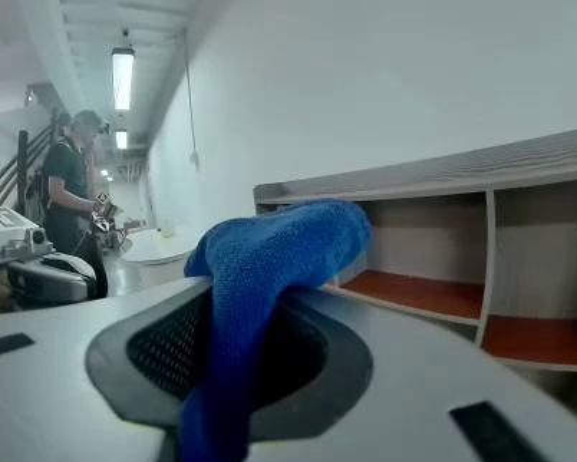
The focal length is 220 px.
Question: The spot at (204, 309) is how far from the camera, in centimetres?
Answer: Seen from the camera, the spot at (204, 309) lies at a depth of 9.1 centimetres.

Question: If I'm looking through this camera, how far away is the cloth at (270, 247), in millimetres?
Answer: The cloth at (270, 247) sits 95 millimetres from the camera.

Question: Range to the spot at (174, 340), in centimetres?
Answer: The z-distance from the camera to the spot at (174, 340) is 7.4 centimetres.

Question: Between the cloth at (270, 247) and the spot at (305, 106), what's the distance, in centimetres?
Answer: As the crow flies, the cloth at (270, 247) to the spot at (305, 106) is 68.3 centimetres.

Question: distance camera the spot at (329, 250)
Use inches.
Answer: The spot at (329, 250) appears at a camera distance of 4.4 inches.

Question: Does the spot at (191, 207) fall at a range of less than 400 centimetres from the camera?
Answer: Yes

